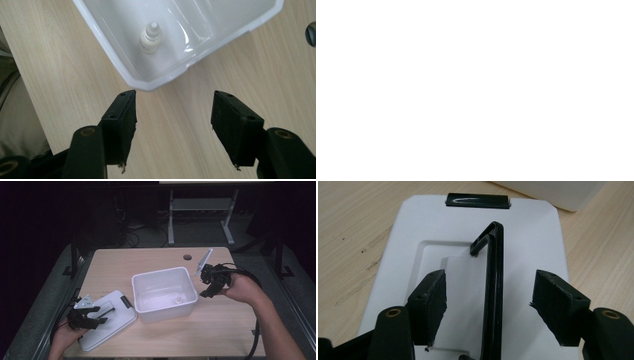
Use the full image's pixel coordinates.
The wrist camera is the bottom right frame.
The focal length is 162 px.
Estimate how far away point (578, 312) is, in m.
0.069
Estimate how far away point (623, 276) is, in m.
0.170
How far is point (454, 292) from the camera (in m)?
0.142
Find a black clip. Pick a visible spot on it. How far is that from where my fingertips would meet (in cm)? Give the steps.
Where the fingertips would meet: at (489, 281), depth ≈ 11.4 cm
Black clip: at (478, 200), depth ≈ 17.5 cm
Forward = object depth - fingertip depth = 17.5 - 11.4 = 6.1 cm
Right of the fingertips ≈ -0.7 cm
Down from the fingertips ≈ -8.4 cm
Straight-line distance = √(forward² + right² + down²) = √(6.1² + (-0.7)² + (-8.4)²) = 10.4 cm
